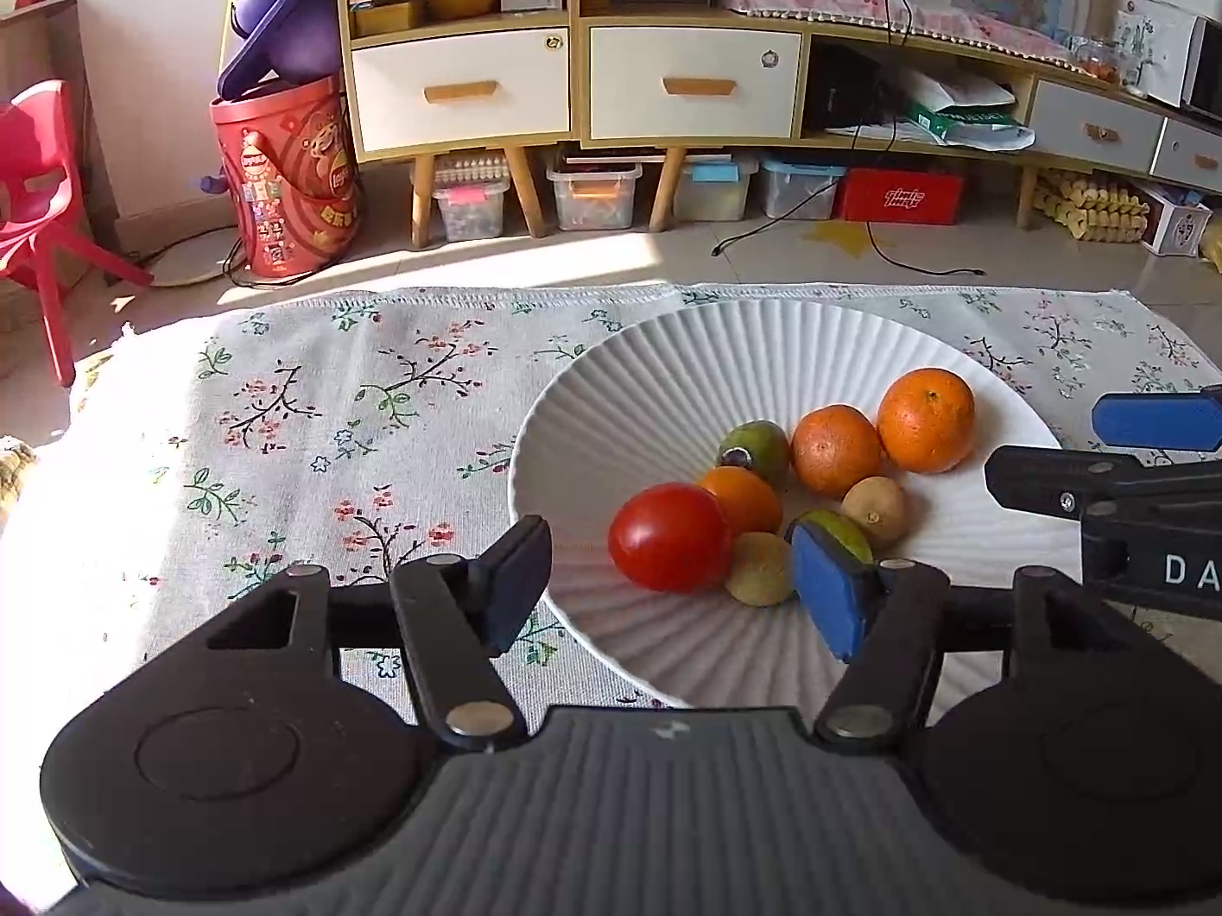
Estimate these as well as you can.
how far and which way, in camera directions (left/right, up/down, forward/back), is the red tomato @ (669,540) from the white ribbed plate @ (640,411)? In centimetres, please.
right 1.2, down 3.5 and back 7.6
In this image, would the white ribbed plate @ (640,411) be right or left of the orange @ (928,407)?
left
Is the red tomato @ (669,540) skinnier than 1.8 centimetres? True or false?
false
